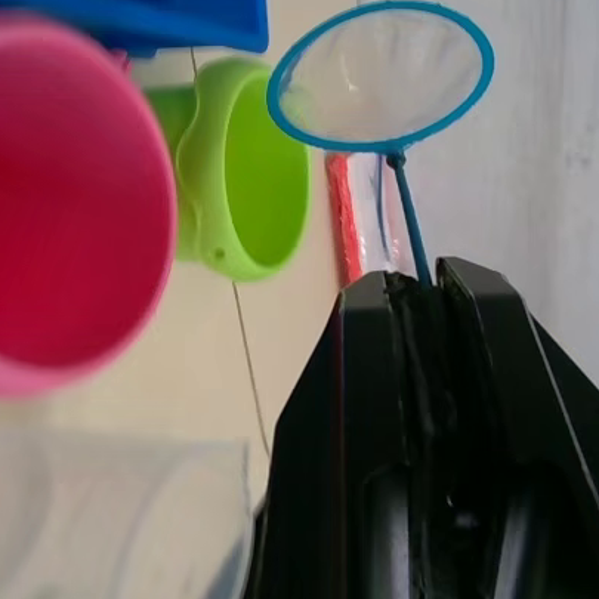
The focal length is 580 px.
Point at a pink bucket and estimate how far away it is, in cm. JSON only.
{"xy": [17, 178], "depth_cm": 23.5}
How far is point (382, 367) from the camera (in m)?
0.066
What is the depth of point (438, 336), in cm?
7.5
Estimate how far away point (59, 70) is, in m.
0.191
